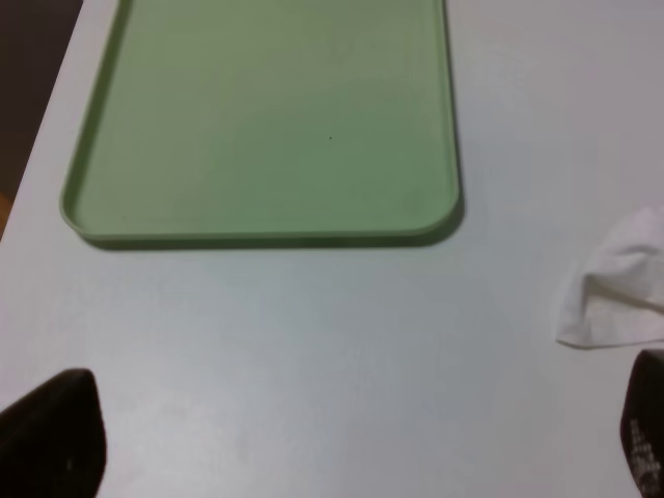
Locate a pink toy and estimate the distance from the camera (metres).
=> Not visible
